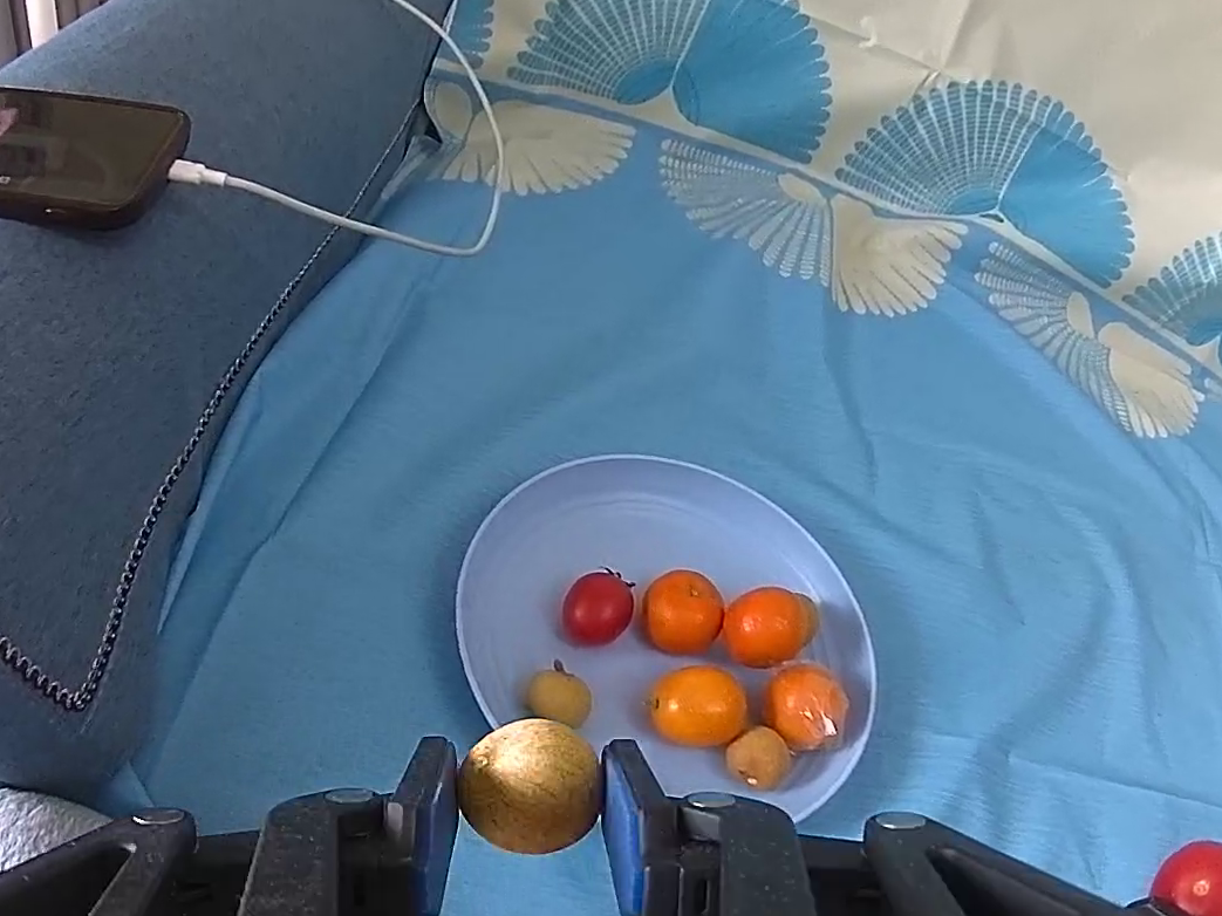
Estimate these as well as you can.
Operator: Suppose one were moved onto the camera's line of sight to the other, both keeping their distances. Which of the red fruit at pixel 600,603 or the golden-brown round fruit at pixel 528,778 would do the blocking?
a: the golden-brown round fruit
b: the red fruit
Robot: a
Operator: If the gripper always grabs whichever remaining object is closest to the camera, would it grab the golden-brown round fruit at pixel 528,778 earlier than the red fruit at pixel 600,603?
a: yes
b: no
Robot: a
Operator: Suppose each object is pasted where the other one was. Is the charging phone at pixel 20,154 now to the right or left of the golden-brown round fruit at pixel 528,778?
a: left
b: right
Robot: b
Operator: Suppose the golden-brown round fruit at pixel 528,778 and the charging phone at pixel 20,154 trade spots. Would the golden-brown round fruit at pixel 528,778 then be the one farther left in the image?
a: yes
b: no
Robot: a
Operator: Cutting away the image from the bottom up, is the golden-brown round fruit at pixel 528,778 gone before the charging phone at pixel 20,154?
a: no
b: yes
Robot: b
